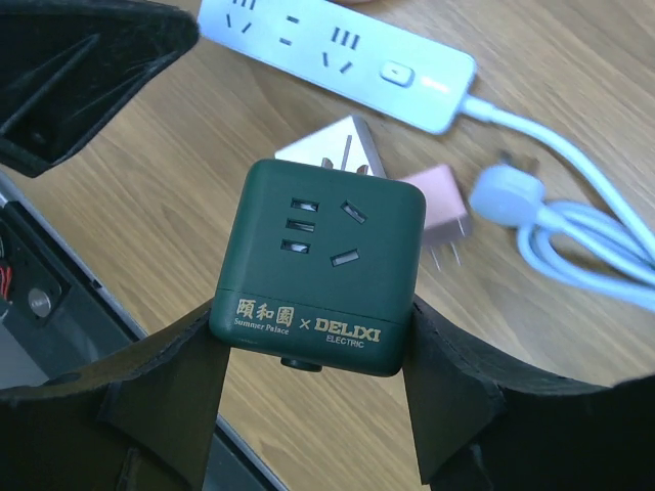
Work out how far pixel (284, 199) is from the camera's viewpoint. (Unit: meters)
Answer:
Around 0.115 m
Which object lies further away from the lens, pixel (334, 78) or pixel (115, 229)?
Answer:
Pixel (115, 229)
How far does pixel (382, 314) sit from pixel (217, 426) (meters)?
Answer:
Around 0.319 m
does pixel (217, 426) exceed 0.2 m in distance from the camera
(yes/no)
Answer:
Yes
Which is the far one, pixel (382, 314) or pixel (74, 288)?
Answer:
Pixel (74, 288)
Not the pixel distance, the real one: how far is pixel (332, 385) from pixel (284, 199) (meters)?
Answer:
Around 0.232 m
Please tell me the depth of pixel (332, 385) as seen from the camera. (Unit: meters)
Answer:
Around 0.313 m
